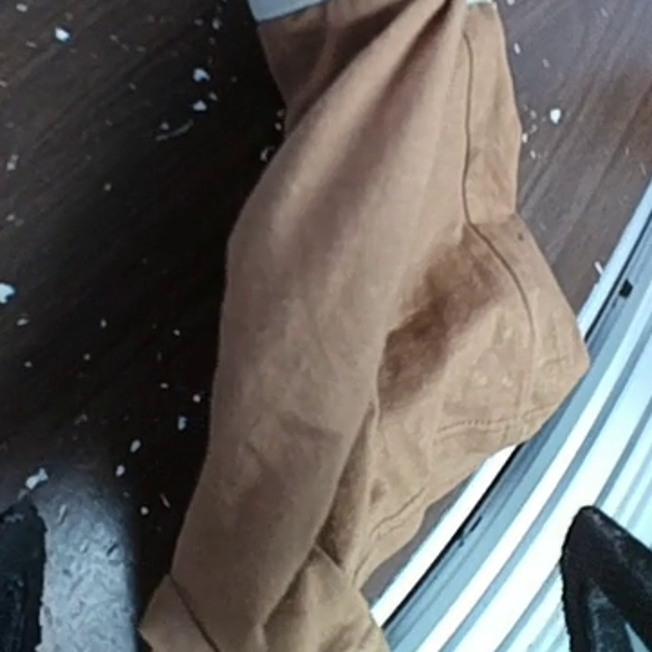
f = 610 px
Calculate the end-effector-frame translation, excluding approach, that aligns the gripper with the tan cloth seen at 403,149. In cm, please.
1.7 to the right / 5.6 up
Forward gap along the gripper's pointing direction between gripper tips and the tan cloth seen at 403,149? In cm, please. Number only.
4.2
